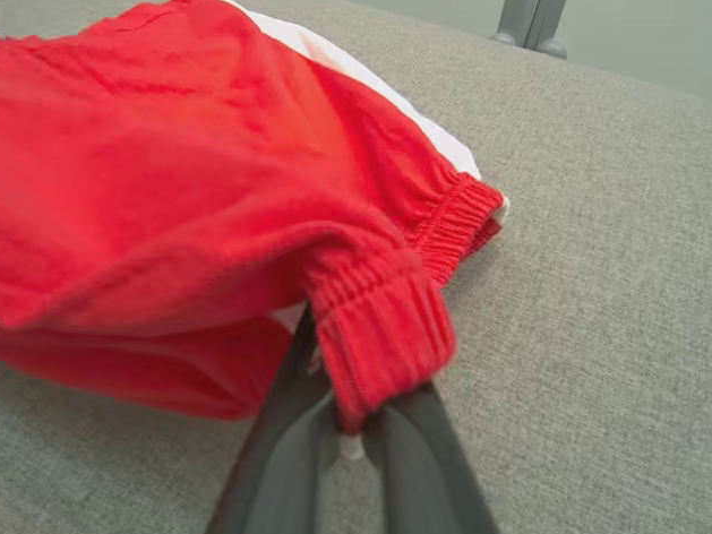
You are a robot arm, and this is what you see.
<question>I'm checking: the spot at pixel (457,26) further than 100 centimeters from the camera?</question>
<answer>no</answer>
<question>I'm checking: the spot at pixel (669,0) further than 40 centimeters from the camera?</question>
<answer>yes</answer>
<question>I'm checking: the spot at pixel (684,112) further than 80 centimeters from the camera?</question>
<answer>no</answer>
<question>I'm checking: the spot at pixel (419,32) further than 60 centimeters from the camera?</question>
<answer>no</answer>
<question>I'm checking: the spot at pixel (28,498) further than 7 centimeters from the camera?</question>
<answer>yes</answer>
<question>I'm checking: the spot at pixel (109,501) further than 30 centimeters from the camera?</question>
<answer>no</answer>
